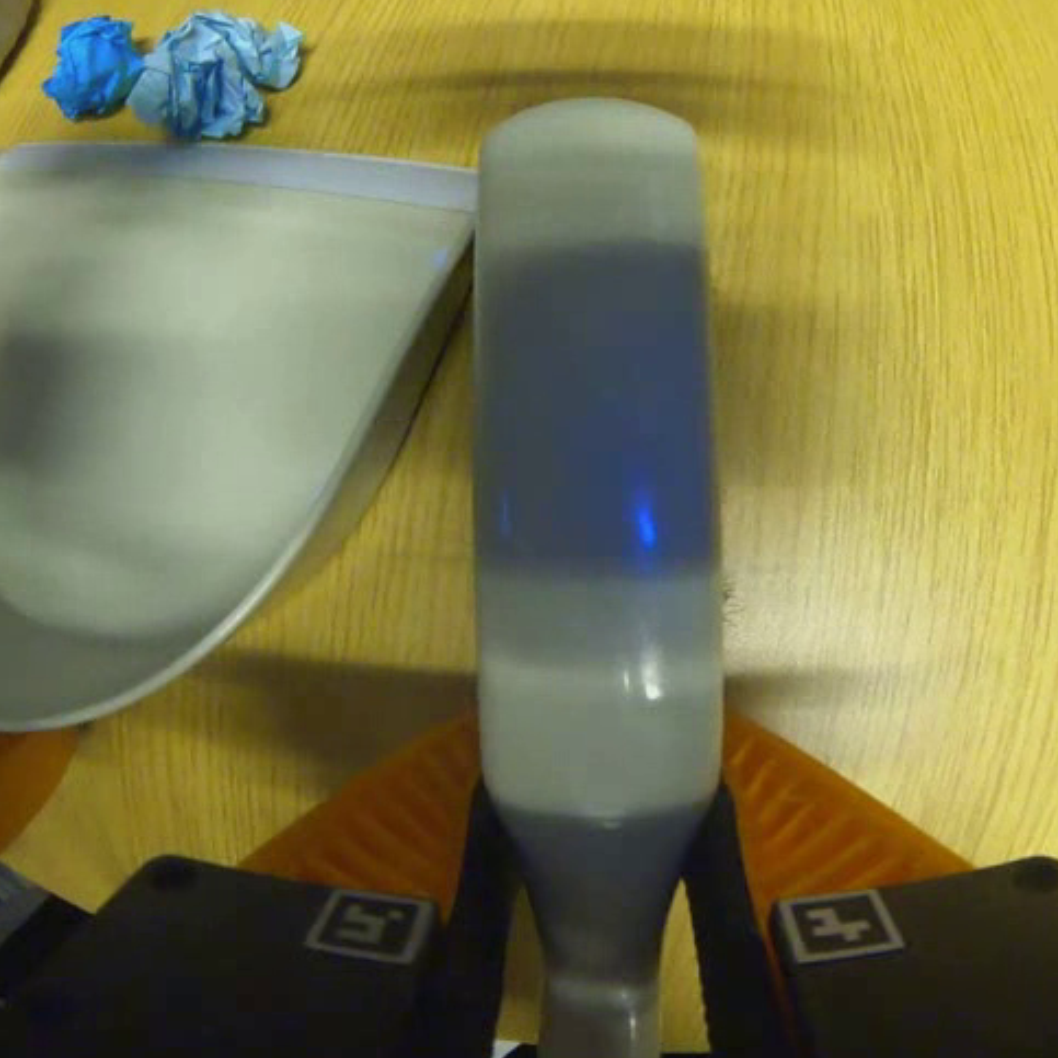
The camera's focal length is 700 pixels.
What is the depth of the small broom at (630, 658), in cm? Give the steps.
True size ≈ 3.4 cm
Edge pixels: (480, 665), (720, 655)
Apparent size = √((720 − 480)² + (665 − 655)²) = 240 px
Distance from the camera = focal length × true size / apparent size = 700 × 3.4 / 240 = 9.9 cm
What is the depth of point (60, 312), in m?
0.150
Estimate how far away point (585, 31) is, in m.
0.152
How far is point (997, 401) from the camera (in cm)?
13.7
